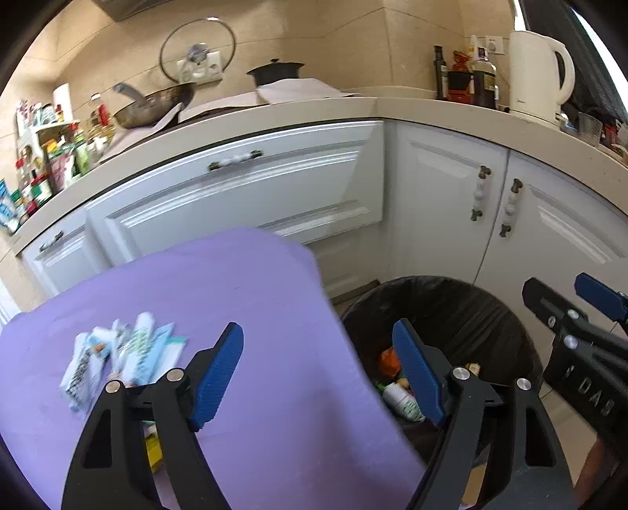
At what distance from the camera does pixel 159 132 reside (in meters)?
0.431

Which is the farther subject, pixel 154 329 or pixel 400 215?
pixel 400 215

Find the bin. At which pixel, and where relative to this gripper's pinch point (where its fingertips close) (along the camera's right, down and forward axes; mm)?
(463, 310), offset (222, 36, 182)

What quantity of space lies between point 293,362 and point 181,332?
0.116m

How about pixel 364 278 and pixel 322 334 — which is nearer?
pixel 322 334

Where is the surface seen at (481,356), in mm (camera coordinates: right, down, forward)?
(236, 133, 270)

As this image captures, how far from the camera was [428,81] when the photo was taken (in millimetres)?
601

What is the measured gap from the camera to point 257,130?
1.554 ft

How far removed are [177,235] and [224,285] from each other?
0.350m

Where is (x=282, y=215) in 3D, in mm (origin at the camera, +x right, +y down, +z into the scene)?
(-87, -120, 591)

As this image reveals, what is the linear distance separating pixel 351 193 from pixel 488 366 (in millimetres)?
529

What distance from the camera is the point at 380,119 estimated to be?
1.872 feet

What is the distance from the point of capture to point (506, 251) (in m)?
0.374

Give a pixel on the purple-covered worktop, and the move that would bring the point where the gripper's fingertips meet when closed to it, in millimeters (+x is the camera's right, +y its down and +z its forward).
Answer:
(255,298), offset (-59, -1, 95)

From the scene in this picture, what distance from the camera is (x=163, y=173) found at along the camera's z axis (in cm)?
40.7

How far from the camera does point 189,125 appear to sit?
0.408 meters

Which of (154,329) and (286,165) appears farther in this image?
(286,165)

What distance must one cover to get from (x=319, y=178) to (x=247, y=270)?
0.386 m

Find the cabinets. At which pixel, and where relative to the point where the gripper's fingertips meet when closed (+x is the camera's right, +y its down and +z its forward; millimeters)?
(243, 196), offset (-168, -189, 389)

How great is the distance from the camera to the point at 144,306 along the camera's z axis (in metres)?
0.228
